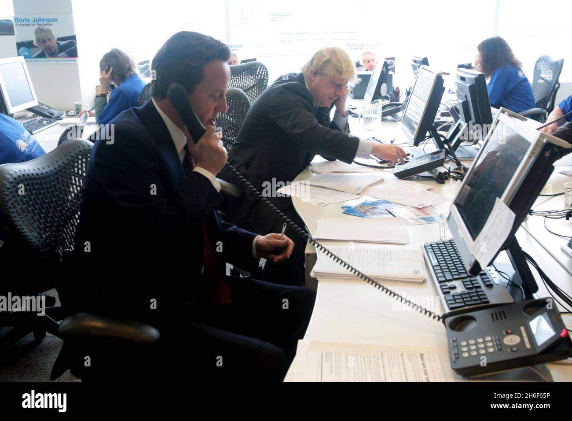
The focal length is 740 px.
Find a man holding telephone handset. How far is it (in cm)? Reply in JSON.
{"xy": [183, 232], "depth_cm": 190.5}
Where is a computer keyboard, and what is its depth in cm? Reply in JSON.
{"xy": [461, 282], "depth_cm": 180.4}
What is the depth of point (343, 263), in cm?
193.4
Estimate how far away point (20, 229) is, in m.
1.88
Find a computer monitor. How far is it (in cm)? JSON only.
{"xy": [471, 113], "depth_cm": 290.2}
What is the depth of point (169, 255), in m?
1.92
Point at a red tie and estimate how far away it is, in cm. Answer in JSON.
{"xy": [210, 252], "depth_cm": 211.8}
